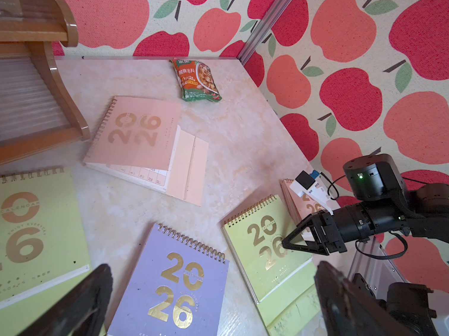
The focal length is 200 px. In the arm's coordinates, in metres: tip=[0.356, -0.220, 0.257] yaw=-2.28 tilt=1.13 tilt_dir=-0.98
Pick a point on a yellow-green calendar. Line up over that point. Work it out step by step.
Yellow-green calendar: at (8, 243)
Going straight down, the gripper lands at: (123, 292)
Error right in the picture ~ -0.139 m
Error up in the picture ~ 0.044 m
Picture right, in the arm's axes = (cos(yaw), sin(yaw)) = (cos(-2.28), sin(-2.28)) = (-0.651, -0.759)
Picture up, in the arm's axes = (-sin(yaw), cos(yaw)) = (0.759, -0.651)
Move = error right * picture right + error up * picture up = -0.139 * (-0.651, -0.759) + 0.044 * (0.759, -0.651) = (0.124, 0.077) m
Target = tip + move = (0.356, -0.220) + (0.124, 0.077) = (0.480, -0.143) m
Length of the move = sqrt(0.124**2 + 0.077**2) = 0.146 m
Lined up to begin with (within 0.02 m)? 0.146 >= 0.02, so no
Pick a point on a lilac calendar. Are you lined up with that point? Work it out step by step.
Lilac calendar: at (171, 302)
Going straight down, the gripper lands at: (123, 292)
Error right in the picture ~ 0.069 m
Error up in the picture ~ -0.011 m
Picture right, in the arm's axes = (cos(yaw), sin(yaw)) = (cos(-2.28), sin(-2.28)) = (-0.651, -0.759)
Picture up, in the arm's axes = (-sin(yaw), cos(yaw)) = (0.759, -0.651)
Move = error right * picture right + error up * picture up = 0.069 * (-0.651, -0.759) + (-0.011) * (0.759, -0.651) = (-0.053, -0.045) m
Target = tip + move = (0.356, -0.220) + (-0.053, -0.045) = (0.303, -0.265) m
Length of the move = sqrt((-0.053)**2 + (-0.045)**2) = 0.070 m
Lined up (within 0.02 m)? 0.070 >= 0.02, so no
